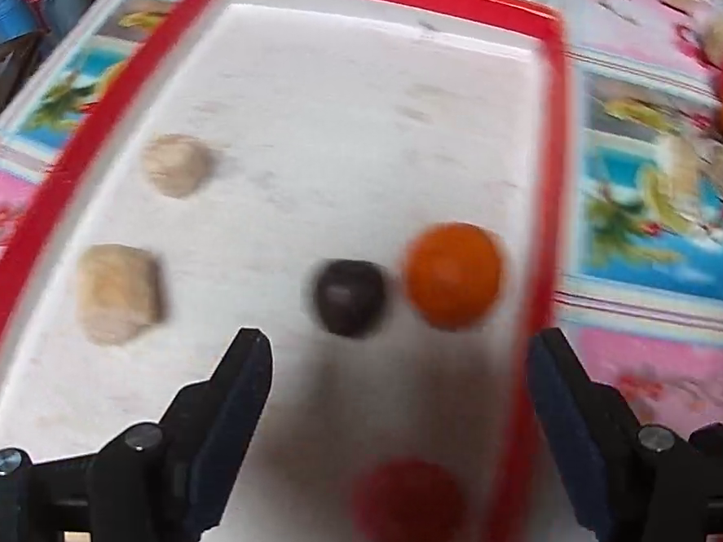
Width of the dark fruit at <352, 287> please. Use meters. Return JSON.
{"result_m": 0.024}
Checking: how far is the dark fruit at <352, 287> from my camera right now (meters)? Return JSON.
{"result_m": 0.158}
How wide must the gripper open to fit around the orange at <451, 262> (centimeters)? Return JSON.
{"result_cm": 3.2}
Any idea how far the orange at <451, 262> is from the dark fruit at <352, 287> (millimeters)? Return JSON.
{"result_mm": 33}
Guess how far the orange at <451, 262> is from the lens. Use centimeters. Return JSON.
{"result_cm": 15.8}
